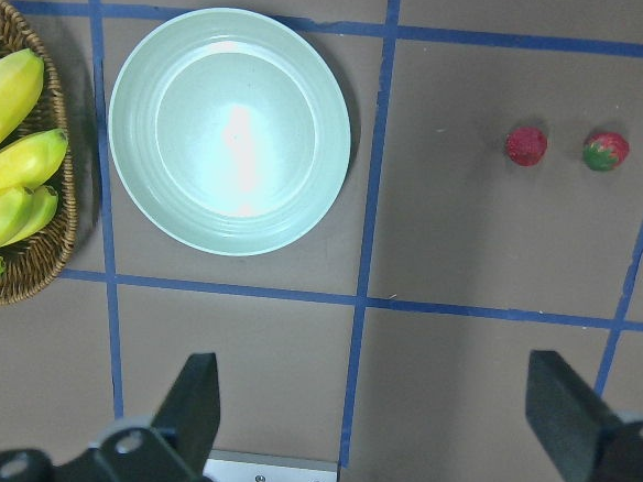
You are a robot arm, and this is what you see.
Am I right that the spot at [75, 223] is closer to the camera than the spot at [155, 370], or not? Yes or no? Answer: yes
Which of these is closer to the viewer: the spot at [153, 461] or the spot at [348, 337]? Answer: Comparing the spot at [153, 461] and the spot at [348, 337], the smaller distance from the camera belongs to the spot at [153, 461].
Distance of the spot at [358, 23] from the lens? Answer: From where the picture was taken, the spot at [358, 23] is about 39.9 centimeters away.
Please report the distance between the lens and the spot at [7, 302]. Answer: The z-distance from the camera to the spot at [7, 302] is 46.1 centimeters.
